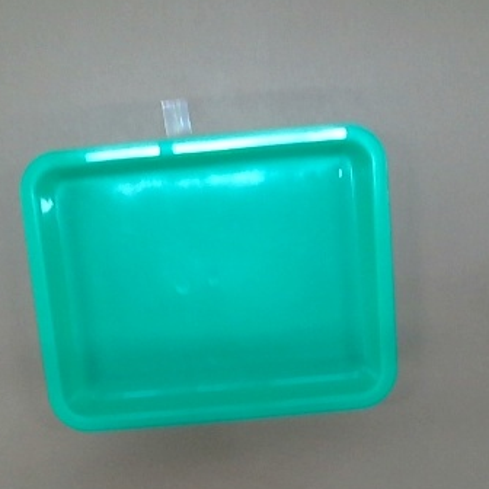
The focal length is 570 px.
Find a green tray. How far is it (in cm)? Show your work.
Position in the image: (210, 275)
Edge pixels: (33, 294), (391, 263)
Apparent size = √((391 - 33)² + (294 - 263)²) = 359 px
Actual size ≈ 33.0 cm
Depth = focal length · actual size / apparent size = 570 · 33.0 / 359 = 52.4 cm
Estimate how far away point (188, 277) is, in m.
0.55
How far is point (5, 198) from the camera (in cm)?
53.7
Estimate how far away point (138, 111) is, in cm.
52.4
